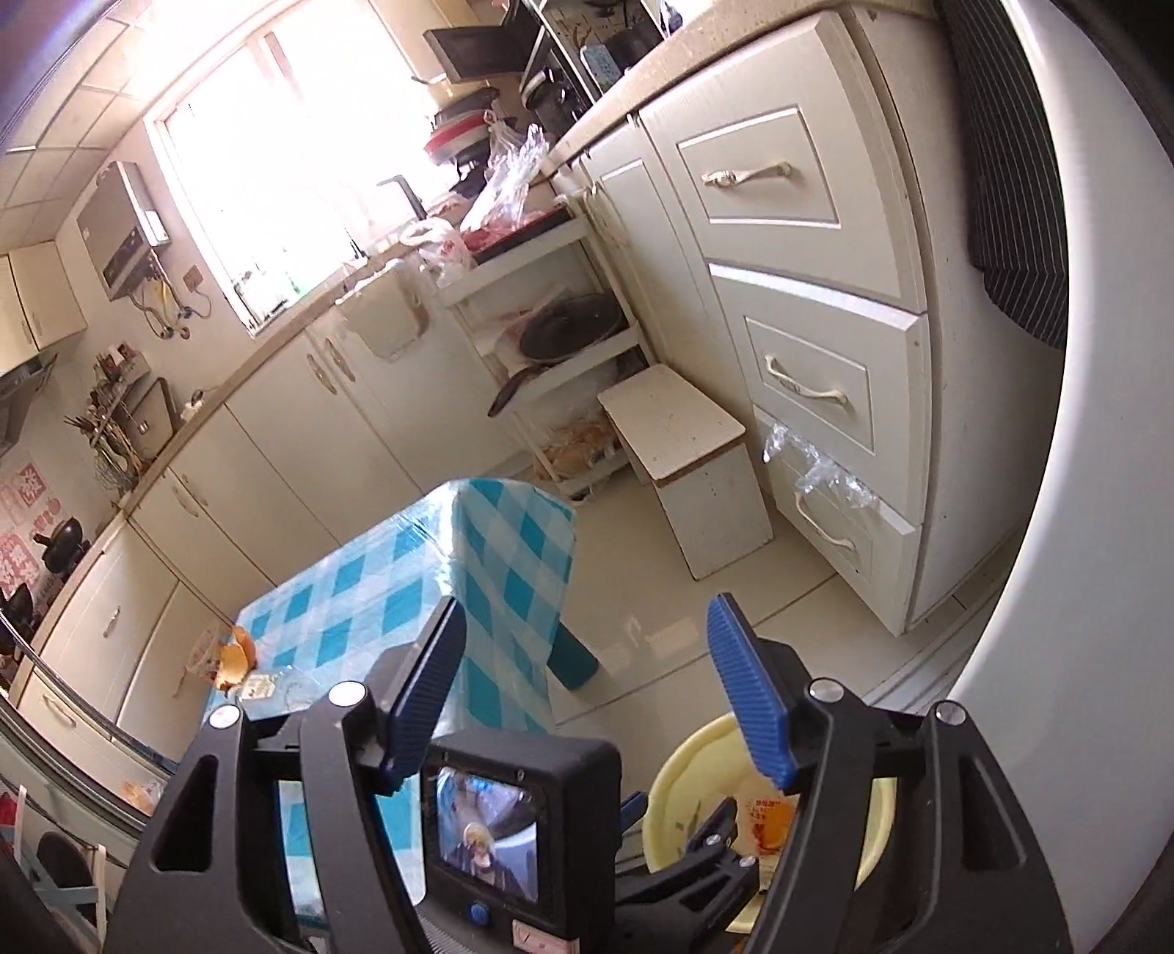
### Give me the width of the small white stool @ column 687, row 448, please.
Close to 16.4cm.

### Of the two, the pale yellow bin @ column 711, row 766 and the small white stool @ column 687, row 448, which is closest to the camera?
That's the pale yellow bin.

